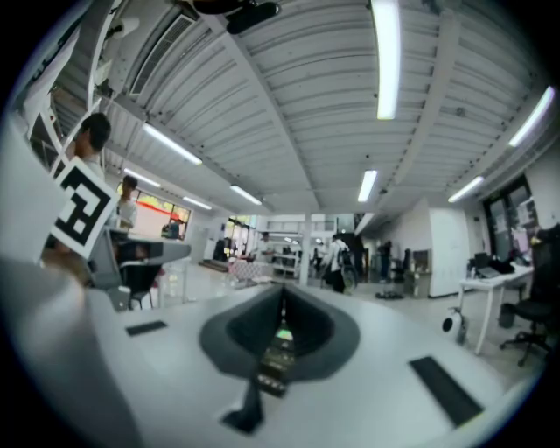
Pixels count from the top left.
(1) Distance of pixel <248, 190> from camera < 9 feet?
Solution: No
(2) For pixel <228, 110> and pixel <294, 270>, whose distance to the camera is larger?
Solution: pixel <294, 270>
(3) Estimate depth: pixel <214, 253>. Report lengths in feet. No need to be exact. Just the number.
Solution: 22
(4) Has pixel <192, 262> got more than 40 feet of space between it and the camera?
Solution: No
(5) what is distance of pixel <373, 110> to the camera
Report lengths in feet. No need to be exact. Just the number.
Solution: 4
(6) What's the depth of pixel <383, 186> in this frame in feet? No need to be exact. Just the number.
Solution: 10
